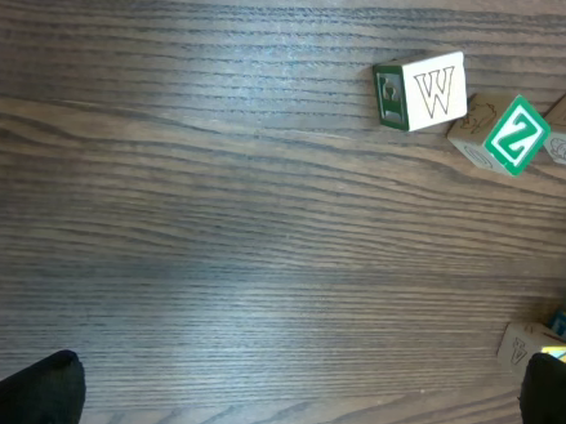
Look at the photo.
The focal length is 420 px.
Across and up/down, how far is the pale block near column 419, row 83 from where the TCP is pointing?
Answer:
2.1in to the right; 1.9in up
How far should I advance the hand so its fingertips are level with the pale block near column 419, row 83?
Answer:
Approximately 4.8in
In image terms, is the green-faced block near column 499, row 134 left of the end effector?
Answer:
No
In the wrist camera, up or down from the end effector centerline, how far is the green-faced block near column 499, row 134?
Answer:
0.9in up
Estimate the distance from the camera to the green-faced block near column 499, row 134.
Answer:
Approximately 8.0in
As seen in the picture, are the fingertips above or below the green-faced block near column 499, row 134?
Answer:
Below
